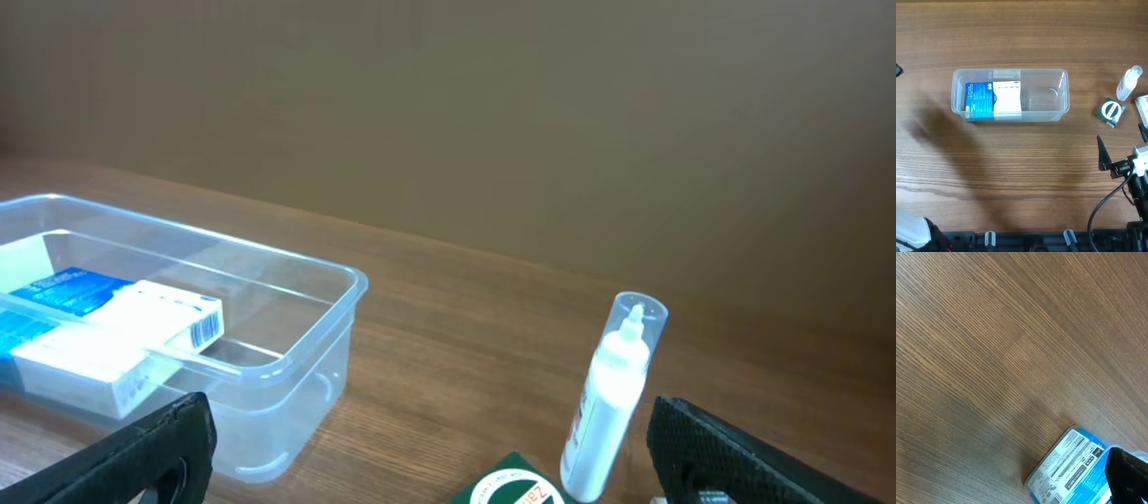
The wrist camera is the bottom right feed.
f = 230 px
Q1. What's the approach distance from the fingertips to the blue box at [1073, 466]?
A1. 4.9 in

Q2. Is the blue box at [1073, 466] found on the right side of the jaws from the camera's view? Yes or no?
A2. Yes

